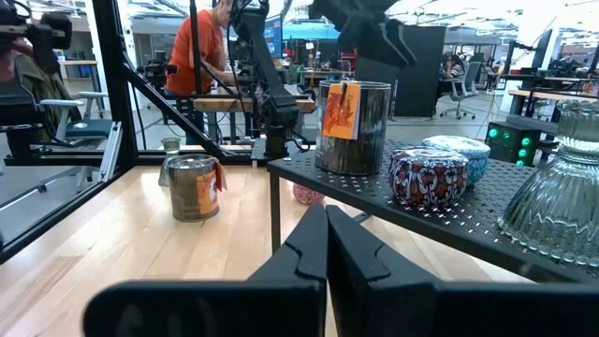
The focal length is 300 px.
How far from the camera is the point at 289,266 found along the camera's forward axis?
0.063 m

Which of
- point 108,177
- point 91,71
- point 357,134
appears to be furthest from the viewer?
point 91,71

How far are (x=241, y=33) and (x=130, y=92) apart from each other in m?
0.300

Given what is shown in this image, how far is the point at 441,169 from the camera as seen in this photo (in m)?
0.235

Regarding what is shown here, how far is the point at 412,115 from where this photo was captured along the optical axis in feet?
15.687

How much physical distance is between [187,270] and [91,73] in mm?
4674

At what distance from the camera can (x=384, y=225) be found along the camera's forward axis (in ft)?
1.633

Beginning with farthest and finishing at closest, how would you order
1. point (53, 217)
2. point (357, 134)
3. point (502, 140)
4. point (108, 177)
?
point (502, 140) > point (108, 177) > point (53, 217) > point (357, 134)

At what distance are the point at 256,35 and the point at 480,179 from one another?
0.626 meters

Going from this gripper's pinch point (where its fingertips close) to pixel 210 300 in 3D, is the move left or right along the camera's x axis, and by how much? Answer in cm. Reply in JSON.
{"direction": "left", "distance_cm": 2.0}

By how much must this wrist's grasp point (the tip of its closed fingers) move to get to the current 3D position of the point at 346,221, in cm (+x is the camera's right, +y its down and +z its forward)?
(0.4, -0.2, -1.8)

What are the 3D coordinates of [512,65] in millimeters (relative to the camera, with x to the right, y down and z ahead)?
(2764, -1313, 3884)

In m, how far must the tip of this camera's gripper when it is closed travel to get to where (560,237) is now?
0.177

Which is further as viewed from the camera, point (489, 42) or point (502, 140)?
point (489, 42)

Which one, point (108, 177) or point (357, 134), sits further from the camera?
point (108, 177)

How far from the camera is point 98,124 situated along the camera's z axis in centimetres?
235.8

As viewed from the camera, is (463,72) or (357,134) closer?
(357,134)

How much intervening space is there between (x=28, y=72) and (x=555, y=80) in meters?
4.850

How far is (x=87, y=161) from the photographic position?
2.400 feet

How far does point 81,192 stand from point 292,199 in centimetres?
40.3

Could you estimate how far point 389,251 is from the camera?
2.78 inches

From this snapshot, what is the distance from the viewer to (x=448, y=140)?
1.010 feet

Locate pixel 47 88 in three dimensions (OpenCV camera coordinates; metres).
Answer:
(-1.863, -0.587, 2.230)

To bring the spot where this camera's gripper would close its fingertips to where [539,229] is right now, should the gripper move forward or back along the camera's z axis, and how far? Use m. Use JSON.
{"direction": "forward", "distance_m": 0.089}

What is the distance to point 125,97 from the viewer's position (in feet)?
2.268

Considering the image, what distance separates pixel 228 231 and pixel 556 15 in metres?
4.842

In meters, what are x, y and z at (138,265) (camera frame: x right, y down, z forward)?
(-0.205, 0.125, 0.385)
